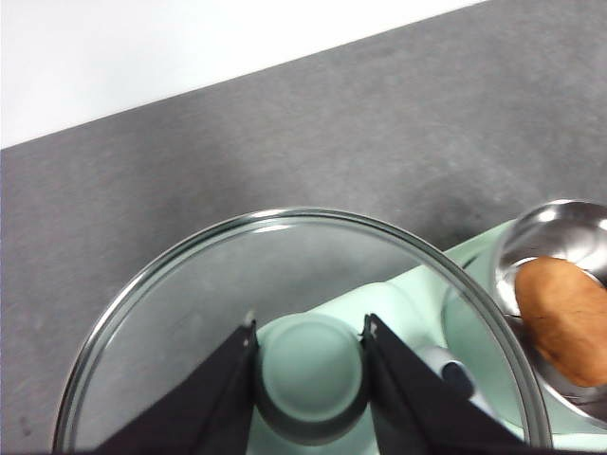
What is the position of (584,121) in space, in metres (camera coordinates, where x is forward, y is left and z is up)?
(0.542, -0.343, 0.133)

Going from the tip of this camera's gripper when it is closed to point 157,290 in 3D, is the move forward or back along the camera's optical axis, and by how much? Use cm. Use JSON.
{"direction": "forward", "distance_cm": 4.4}

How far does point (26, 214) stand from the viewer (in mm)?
426

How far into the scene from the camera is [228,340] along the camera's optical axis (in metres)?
0.104

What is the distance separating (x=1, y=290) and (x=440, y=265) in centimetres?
40.0

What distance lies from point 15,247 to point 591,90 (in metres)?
0.697

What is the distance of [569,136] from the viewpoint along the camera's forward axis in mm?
530

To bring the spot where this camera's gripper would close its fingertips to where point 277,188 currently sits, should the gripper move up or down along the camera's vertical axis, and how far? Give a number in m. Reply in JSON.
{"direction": "up", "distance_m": 0.072}

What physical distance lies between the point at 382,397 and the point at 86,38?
1.436 feet

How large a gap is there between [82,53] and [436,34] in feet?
1.433

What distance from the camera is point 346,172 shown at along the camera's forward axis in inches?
18.79

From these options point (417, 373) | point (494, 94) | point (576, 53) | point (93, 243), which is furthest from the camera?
point (576, 53)

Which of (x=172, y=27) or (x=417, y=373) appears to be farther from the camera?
(x=172, y=27)

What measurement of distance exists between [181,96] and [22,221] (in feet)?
0.709

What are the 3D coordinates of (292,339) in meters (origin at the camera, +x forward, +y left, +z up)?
(0.104, 0.004, -0.027)

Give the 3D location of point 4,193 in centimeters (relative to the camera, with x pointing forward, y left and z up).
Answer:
(43.4, 30.8, 3.4)

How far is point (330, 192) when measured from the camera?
46.4cm

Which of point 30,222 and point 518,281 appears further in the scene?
point 30,222

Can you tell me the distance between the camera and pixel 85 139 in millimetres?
471

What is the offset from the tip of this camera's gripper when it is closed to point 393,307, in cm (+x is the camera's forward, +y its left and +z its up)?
(18.0, -5.7, -2.7)

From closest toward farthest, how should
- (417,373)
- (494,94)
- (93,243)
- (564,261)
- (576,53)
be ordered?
(417,373)
(564,261)
(93,243)
(494,94)
(576,53)

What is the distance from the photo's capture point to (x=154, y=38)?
0.438 metres

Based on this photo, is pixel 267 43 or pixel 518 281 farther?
pixel 267 43

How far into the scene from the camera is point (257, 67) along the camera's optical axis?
536 millimetres

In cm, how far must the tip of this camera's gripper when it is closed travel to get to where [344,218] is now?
6.8

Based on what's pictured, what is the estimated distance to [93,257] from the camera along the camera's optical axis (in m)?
0.414

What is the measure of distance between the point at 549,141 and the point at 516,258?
0.888ft
